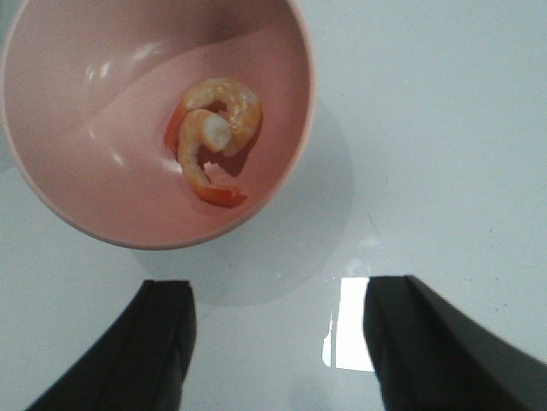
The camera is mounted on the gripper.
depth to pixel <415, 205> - 230 millimeters.
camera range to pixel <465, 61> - 226 millimeters.
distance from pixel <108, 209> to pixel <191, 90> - 76 millimeters.
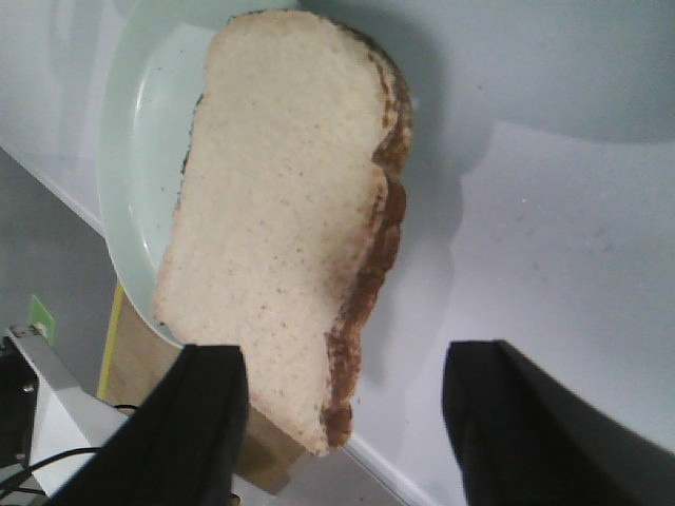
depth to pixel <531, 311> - 169 millimeters.
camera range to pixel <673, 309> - 143 millimeters.
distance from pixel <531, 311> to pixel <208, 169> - 131 millimeters.
